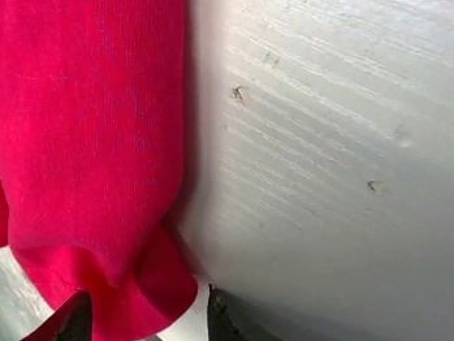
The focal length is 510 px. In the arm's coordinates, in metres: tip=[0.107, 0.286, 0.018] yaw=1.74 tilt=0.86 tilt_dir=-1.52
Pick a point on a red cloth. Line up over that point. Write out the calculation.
Red cloth: pixel (25, 27)
Where the gripper would land: (151, 292)
Gap right in the image ≈ -0.026 m
Gap up in the image ≈ 0.073 m
Image right, in the arm's axes = (cos(yaw), sin(yaw)) = (cos(1.74), sin(1.74)) = (-0.168, 0.986)
Image up, in the arm's axes = (-sin(yaw), cos(yaw)) = (-0.986, -0.168)
Move = gap right × image right + gap up × image up = -0.026 × (-0.168, 0.986) + 0.073 × (-0.986, -0.168) = (-0.068, -0.038) m
Goal = tip + move = (0.107, 0.286) + (-0.068, -0.038) = (0.039, 0.248) m
Distance to move = √((-0.068)² + (-0.038)²) = 0.078 m
Already lined up (within 0.02 m)? 0.078 ≥ 0.02, so no
